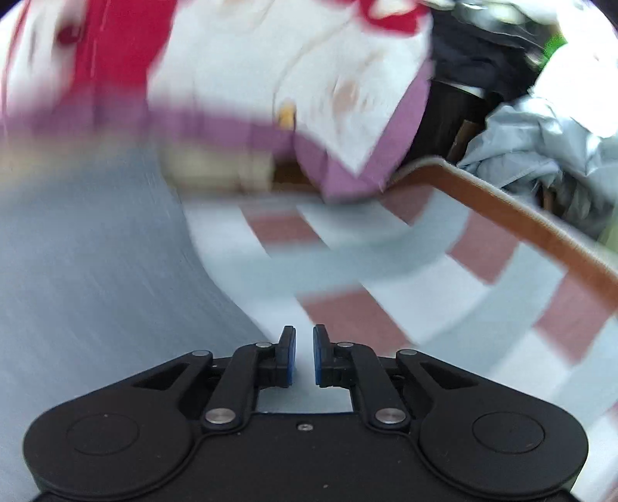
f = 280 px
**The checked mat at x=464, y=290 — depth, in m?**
0.254 m

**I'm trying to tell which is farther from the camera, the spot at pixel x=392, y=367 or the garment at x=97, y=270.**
The garment at x=97, y=270

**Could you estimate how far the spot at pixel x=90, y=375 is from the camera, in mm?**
107 mm

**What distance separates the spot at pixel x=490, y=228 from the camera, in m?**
0.272 m

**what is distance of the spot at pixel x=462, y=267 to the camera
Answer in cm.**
27.5 cm

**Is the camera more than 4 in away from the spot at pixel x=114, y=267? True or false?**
True

